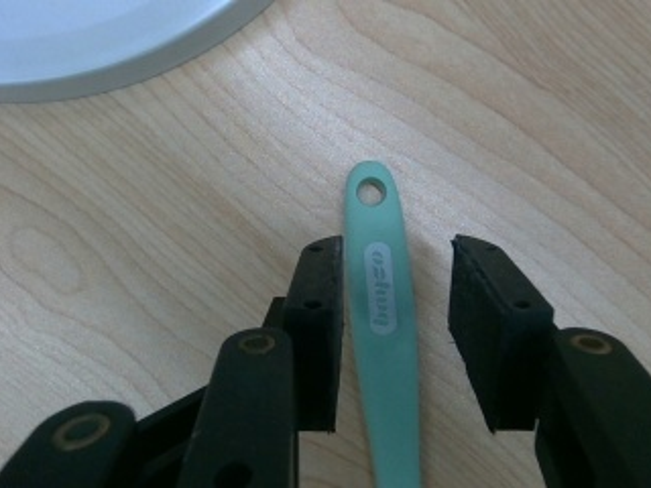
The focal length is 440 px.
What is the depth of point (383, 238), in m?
0.121
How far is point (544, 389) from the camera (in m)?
0.072
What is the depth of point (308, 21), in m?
0.127
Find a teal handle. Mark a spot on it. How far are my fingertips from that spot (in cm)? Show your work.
Where the fingertips would meet: pixel (396, 269), depth: about 11.2 cm
Teal handle: pixel (379, 275), depth: about 12.0 cm
Forward = object depth - fingertip depth = 12.0 - 11.2 = 0.8 cm
Right of the fingertips: about -0.4 cm
Down from the fingertips: about 0.2 cm
Total distance = sqrt(forward^2 + right^2 + down^2) = sqrt(0.8^2 + (-0.4)^2 + 0.2^2) = 0.9 cm
